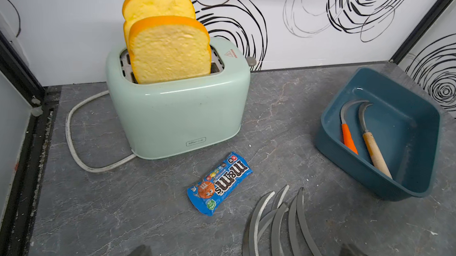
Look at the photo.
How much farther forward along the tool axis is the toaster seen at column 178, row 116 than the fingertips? 237 mm
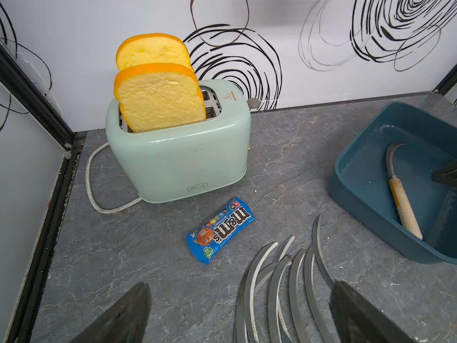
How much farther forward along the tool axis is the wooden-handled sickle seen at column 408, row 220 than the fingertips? 240 mm
